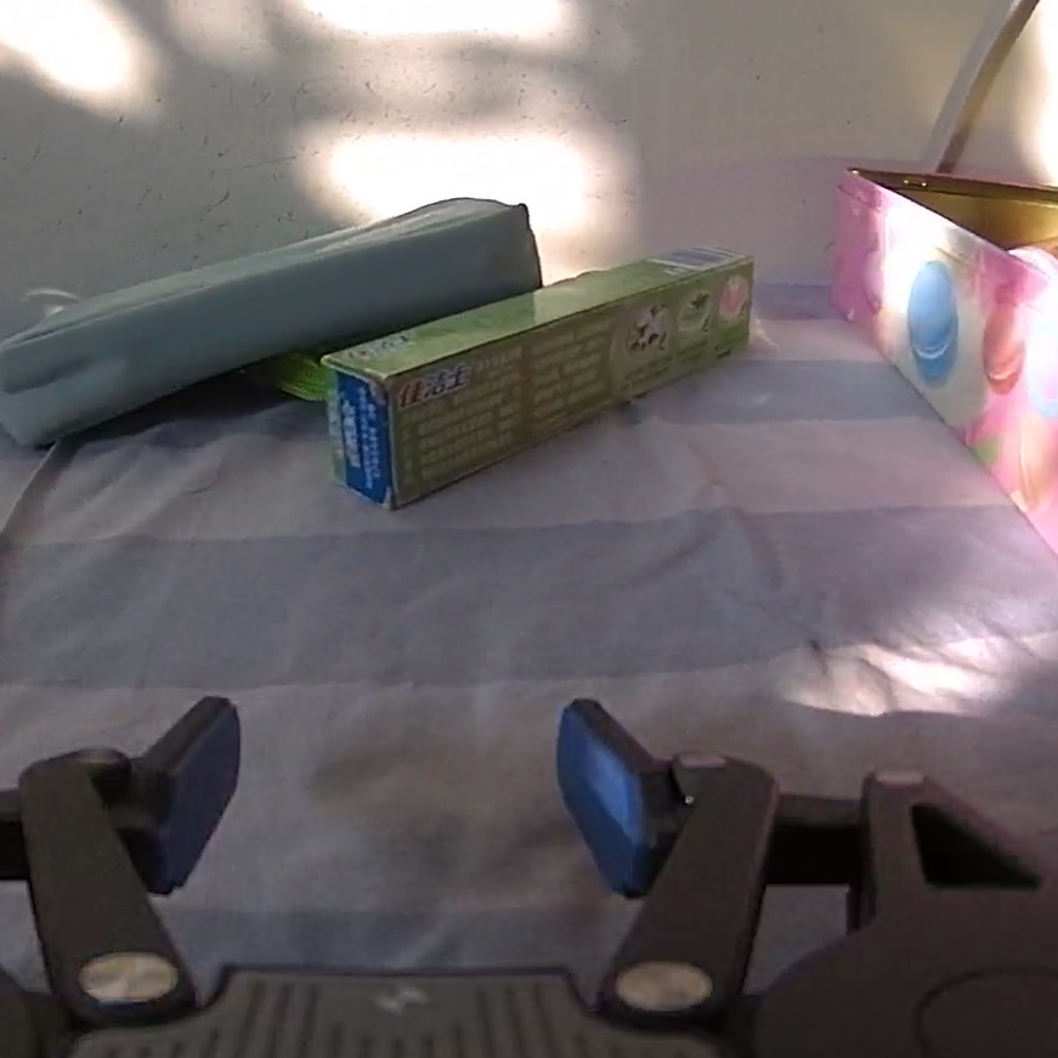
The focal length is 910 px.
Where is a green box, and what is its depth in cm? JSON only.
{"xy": [433, 403], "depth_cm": 25.4}
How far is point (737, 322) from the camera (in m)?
0.353
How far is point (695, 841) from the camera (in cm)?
8.4
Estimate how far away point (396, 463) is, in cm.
25.2
